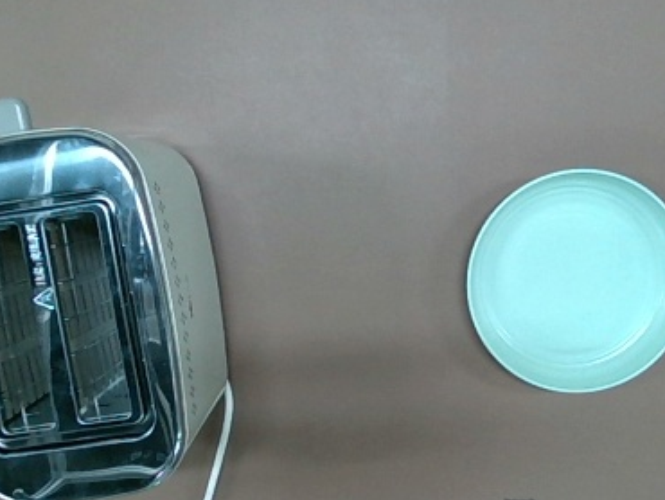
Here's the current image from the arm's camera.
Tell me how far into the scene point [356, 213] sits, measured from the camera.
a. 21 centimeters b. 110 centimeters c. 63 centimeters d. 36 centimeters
c
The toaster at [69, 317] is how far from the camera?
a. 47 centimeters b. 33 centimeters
a
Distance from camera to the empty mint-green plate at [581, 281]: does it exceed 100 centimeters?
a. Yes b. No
b
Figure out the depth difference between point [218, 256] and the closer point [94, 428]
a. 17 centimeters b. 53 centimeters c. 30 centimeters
a
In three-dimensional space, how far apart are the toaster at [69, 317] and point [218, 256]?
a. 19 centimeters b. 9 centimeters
a
